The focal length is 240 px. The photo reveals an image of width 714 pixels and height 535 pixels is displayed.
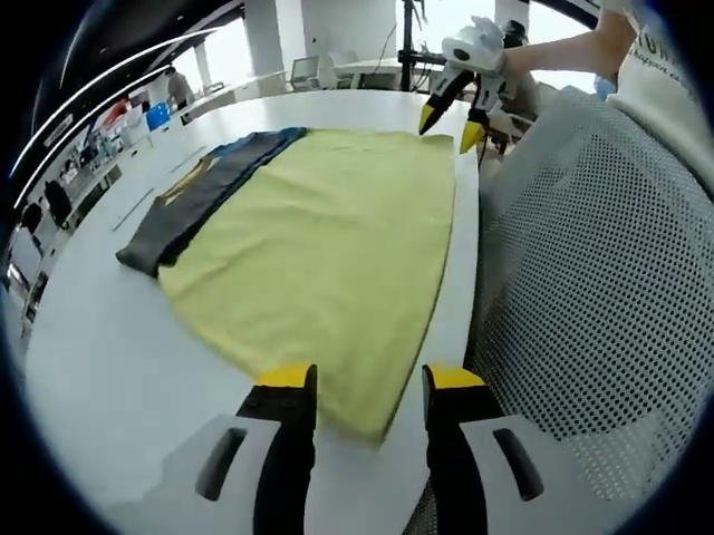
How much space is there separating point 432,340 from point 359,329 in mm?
46

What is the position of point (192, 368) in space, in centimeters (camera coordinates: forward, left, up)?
(12.5, 12.8, -7.5)

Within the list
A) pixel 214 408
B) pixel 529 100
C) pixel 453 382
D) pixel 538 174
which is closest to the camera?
pixel 453 382

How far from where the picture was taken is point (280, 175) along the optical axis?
0.263m

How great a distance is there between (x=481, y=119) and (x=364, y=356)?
0.299 metres

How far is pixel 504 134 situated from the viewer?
1316mm

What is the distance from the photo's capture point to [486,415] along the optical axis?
2.41 inches

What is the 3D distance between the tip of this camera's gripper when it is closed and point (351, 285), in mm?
55

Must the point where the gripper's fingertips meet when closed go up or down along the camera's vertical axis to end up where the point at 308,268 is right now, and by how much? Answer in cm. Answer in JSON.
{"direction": "up", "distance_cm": 4.9}

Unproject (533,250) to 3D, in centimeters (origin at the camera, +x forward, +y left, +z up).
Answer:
(13.6, -11.7, 1.1)

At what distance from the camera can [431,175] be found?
25.1 centimetres

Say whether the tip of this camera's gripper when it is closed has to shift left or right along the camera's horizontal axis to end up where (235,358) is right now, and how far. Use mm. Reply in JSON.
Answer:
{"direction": "left", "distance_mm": 86}

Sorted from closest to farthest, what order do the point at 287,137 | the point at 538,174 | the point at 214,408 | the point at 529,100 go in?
the point at 214,408, the point at 538,174, the point at 287,137, the point at 529,100

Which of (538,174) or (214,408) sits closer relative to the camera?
(214,408)

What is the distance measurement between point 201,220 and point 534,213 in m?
0.326

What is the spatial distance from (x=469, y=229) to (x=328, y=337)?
0.150 meters

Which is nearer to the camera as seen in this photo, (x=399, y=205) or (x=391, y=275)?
(x=391, y=275)

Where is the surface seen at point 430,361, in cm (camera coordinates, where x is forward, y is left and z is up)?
(13.1, -3.8, -5.8)

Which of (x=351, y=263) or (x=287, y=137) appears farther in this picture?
(x=287, y=137)

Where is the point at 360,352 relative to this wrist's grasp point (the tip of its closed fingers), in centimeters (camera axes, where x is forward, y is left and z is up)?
(1.2, 0.1, -0.2)

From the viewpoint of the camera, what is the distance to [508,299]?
14.4cm

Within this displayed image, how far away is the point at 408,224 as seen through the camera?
0.661 ft

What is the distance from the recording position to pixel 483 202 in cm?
24.0

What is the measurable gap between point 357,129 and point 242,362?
0.366 meters

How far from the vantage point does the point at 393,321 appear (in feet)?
0.487

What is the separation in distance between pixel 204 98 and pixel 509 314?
3809 mm

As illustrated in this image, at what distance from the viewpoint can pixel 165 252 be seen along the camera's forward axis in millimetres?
185
